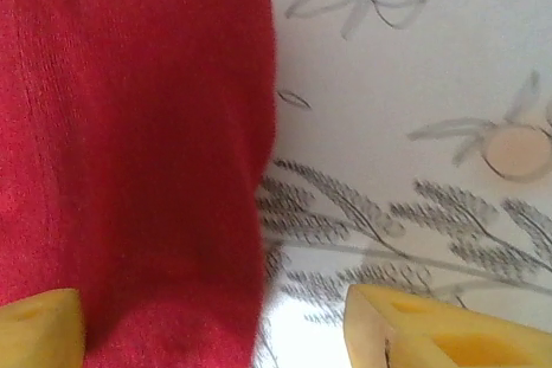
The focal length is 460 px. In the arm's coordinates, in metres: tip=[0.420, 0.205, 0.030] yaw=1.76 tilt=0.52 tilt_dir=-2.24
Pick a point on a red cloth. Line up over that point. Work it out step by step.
Red cloth: pixel (70, 131)
Spot straight below the gripper: (215, 308)
Error right in the picture ≈ -0.026 m
Error up in the picture ≈ 0.036 m
Picture right, in the arm's axes = (cos(yaw), sin(yaw)) = (cos(1.76), sin(1.76)) = (-0.188, 0.982)
Picture up, in the arm's axes = (-sin(yaw), cos(yaw)) = (-0.982, -0.188)
Move = error right · picture right + error up · picture up = -0.026 · (-0.188, 0.982) + 0.036 · (-0.982, -0.188) = (-0.030, -0.032) m
Goal = tip + move = (0.420, 0.205) + (-0.030, -0.032) = (0.390, 0.173) m
Length of the move = √((-0.030)² + (-0.032)²) = 0.044 m
Lined up to begin with (within 0.02 m)? 0.044 ≥ 0.02, so no
